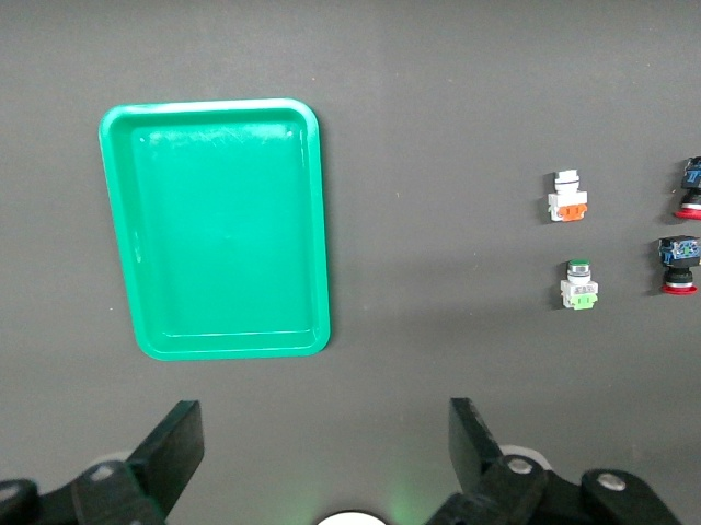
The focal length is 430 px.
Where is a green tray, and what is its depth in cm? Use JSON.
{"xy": [215, 181], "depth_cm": 54.5}
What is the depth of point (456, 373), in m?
0.619
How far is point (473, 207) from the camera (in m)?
0.558
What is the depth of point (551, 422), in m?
0.641
